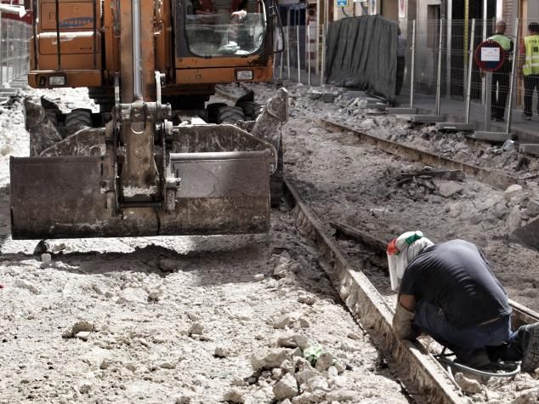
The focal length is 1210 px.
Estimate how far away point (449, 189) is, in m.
16.828
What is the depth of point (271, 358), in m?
7.707
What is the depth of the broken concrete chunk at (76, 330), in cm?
857.0
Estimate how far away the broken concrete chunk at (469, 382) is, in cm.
755.1
